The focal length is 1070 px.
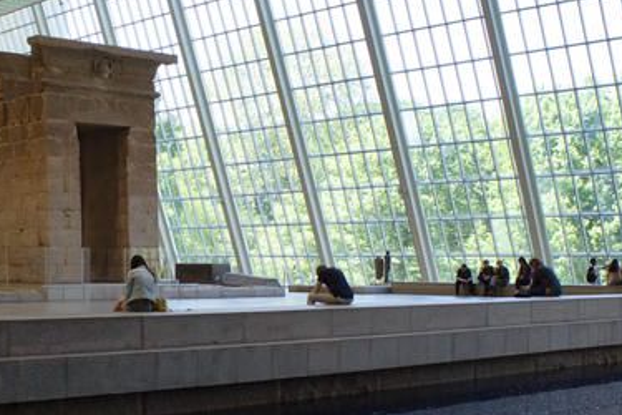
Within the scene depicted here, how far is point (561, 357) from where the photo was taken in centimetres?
1714

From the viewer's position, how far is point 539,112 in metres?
30.2

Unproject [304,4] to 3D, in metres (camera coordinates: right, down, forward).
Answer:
(-0.24, -6.33, 33.81)

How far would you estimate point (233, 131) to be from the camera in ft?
123

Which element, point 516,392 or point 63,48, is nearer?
point 516,392

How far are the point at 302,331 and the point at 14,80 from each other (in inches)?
362

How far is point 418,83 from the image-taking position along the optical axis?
105 feet

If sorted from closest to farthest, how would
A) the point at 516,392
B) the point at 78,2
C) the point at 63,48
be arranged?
1. the point at 516,392
2. the point at 63,48
3. the point at 78,2

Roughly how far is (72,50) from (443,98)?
14.6 meters

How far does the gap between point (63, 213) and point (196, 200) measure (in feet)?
68.6

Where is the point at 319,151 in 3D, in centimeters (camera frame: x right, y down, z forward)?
(24, -179, 3497)

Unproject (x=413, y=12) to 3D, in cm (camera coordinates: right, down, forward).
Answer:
(290, -559, 3152)

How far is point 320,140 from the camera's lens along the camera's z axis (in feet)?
114

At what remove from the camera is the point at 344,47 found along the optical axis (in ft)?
109

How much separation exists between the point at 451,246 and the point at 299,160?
587cm

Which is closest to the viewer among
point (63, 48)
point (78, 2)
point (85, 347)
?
point (85, 347)

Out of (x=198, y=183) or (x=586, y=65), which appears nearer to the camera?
(x=586, y=65)

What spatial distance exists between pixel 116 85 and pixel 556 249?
49.4 ft

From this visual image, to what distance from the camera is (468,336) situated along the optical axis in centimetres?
1523

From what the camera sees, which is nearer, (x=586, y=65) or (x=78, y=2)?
(x=586, y=65)

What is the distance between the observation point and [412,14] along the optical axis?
104 feet

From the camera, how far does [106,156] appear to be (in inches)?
821

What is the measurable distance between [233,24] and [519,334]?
22306 millimetres
